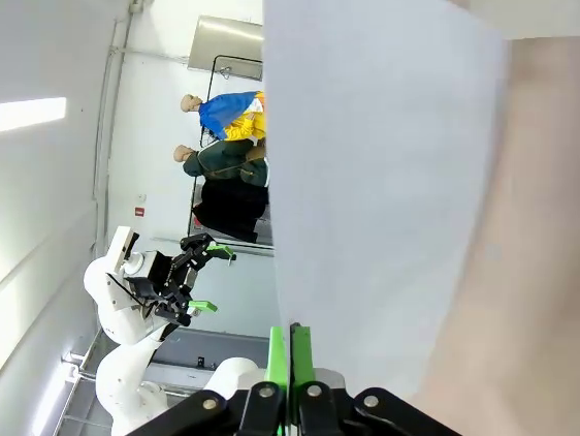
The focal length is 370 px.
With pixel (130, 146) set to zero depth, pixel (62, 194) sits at -0.99 m.
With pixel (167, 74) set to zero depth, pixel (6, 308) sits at -1.73 m.
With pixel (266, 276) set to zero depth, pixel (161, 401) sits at -3.66 m.
